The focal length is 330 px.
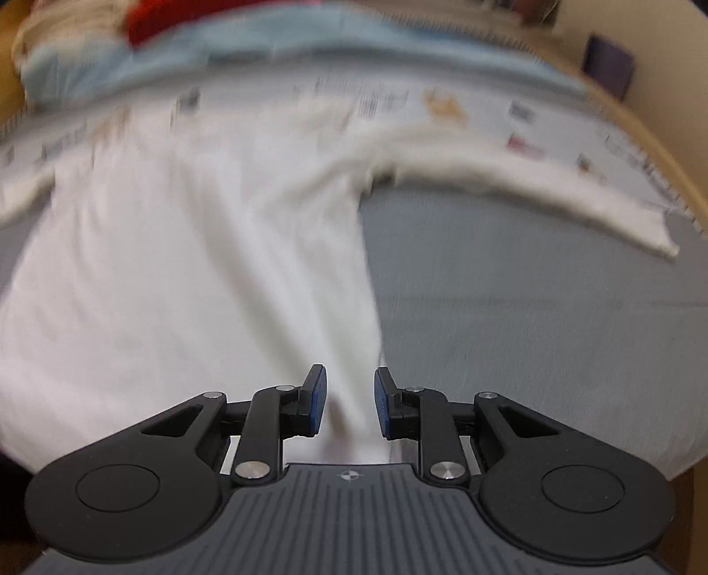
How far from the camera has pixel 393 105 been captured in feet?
1.511

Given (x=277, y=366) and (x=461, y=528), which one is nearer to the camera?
(x=461, y=528)

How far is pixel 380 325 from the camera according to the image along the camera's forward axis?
0.790 ft

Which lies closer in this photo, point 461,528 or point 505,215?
point 461,528

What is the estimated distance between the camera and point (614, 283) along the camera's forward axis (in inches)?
10.92

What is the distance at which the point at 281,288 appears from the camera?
0.253 m

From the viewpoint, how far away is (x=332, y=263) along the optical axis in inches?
10.59

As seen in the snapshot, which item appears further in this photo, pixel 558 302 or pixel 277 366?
pixel 558 302

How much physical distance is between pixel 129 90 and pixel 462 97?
77.8cm

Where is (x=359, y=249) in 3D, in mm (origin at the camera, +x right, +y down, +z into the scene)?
(7, -41, 280)

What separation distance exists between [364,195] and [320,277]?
11.5 cm

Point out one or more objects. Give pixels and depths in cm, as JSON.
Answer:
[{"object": "light blue cloth", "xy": [275, 40], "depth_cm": 61.0}]

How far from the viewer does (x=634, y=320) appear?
252 millimetres

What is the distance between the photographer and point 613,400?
20.7 centimetres

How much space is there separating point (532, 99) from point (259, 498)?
0.808 meters

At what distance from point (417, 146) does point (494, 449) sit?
15.54 inches

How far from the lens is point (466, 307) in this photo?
0.834ft

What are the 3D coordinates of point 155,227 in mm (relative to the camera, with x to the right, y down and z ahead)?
(-200, -71, 292)
